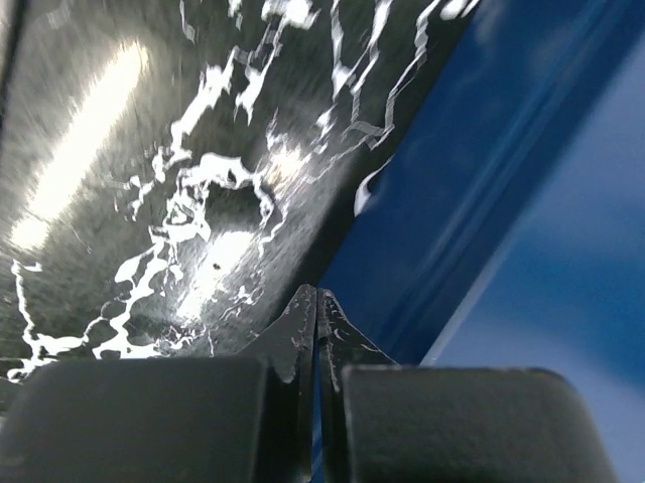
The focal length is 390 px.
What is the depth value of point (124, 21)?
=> 15.7 centimetres
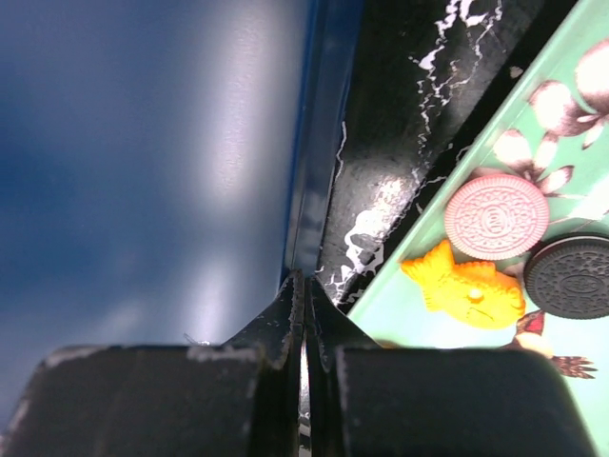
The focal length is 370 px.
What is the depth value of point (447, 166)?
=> 18.4 centimetres
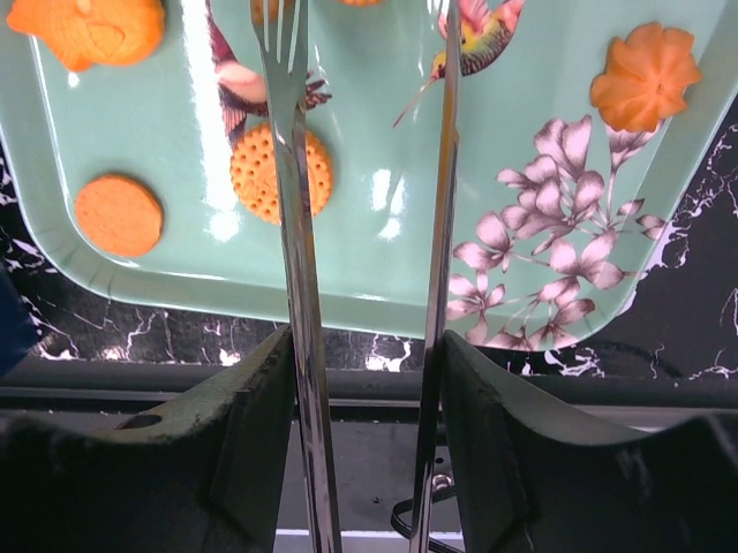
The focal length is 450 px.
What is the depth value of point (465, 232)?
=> 23.3 centimetres
